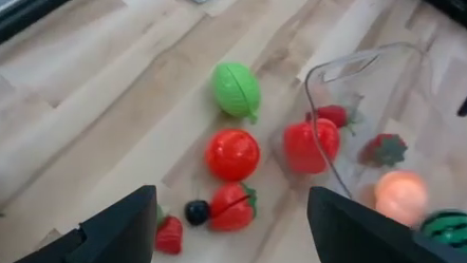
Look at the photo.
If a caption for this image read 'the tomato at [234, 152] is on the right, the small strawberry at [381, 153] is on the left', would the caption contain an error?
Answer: yes
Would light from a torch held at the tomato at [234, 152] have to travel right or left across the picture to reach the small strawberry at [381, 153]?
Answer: right
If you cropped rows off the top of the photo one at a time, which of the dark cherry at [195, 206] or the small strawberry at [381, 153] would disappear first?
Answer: the small strawberry
